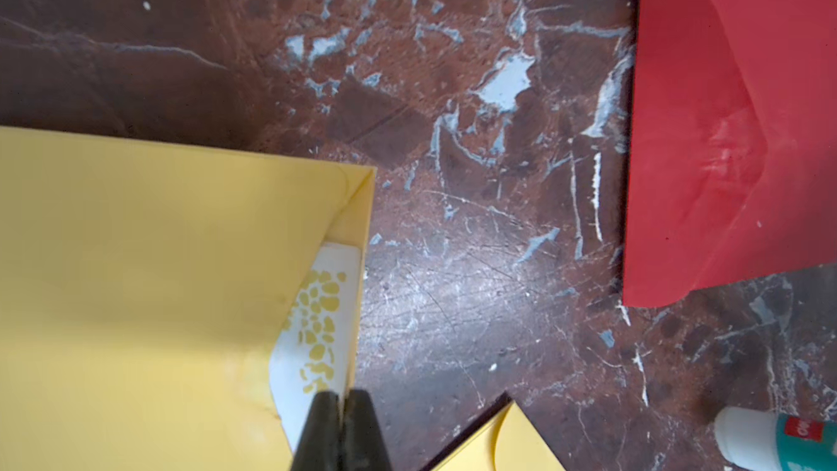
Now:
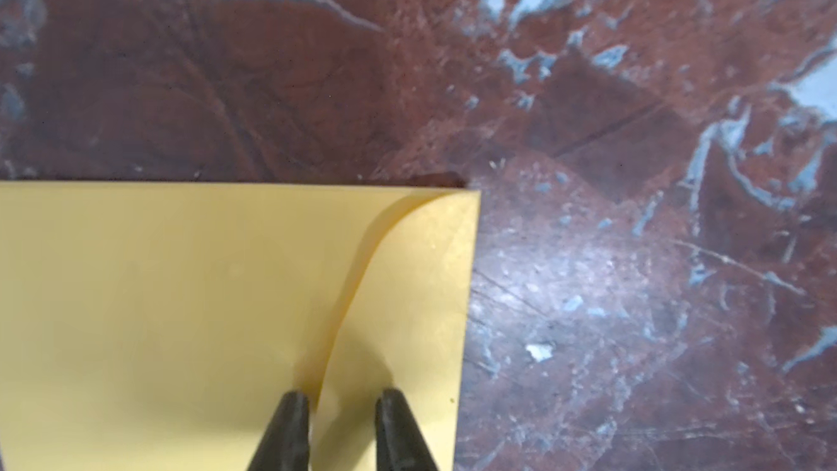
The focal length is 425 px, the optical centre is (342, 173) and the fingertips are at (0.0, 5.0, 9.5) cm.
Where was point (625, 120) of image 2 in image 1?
[388, 117]
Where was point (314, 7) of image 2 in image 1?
[182, 56]
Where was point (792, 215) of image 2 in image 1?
[496, 169]
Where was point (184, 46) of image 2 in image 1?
[92, 85]
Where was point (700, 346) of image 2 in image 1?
[460, 259]
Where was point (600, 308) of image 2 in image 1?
[393, 240]
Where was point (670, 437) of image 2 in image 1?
[454, 326]
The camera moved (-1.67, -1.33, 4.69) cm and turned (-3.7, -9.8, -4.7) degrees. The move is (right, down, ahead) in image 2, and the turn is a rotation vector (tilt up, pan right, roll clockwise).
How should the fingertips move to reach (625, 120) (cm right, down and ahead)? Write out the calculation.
Match in image 1: (388, 117)
Lens distortion: small
With the camera's turn undone = (388, 117) rotated by (3.7, 9.8, 4.7) degrees = (470, 94)
Shift in x = 470 − 625 = -155 px
Pixels from centre = 470 − 342 = 128 px
Depth = (focal length × move right − pixels from centre × move ahead) / shift = (425 × (-1.67) − 128 × 4.69) / (-155) = (-709.75 − 600.32) / (-155) = -1310.07 / (-155) = 8.5 cm
Right of the camera = (x − centre x) × depth / focal length = (625 − 342) × 8.5 / 425 = 5.7 cm
Down from the camera = (y − centre y) × depth / focal length = (120 − 173) × 8.5 / 425 = -1.1 cm
Offset = (right, down, depth) − fingertips = (5.7, -1.1, 8.5) − (0.0, 5.0, 9.5) = (5.7, -6.1, -1.0) cm
Is that point where the fingertips would close? no
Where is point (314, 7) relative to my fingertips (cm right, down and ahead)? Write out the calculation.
Match in image 1: (182, 56)
Lens distortion: small
With the camera's turn undone = (182, 56) rotated by (3.7, 9.8, 4.7) degrees = (269, 22)
Shift in x = 269 − 314 = -45 px
Pixels from centre = 269 − 342 = -73 px
Depth = (focal length × move right − pixels from centre × move ahead) / shift = (425 × (-1.67) − (-73) × 4.69) / (-45) = (-709.75 − (-342.37)) / (-45) = -367.38 / (-45) = 8.2 cm
Right of the camera ≈ -0.5 cm
Down from the camera ≈ -3.0 cm
Offset = (right, down, depth) − fingertips = (-0.5, -3.0, 8.2) − (0.0, 5.0, 9.5) = (-0.5, -8.0, -1.3) cm
Is that point where the fingertips would close? no
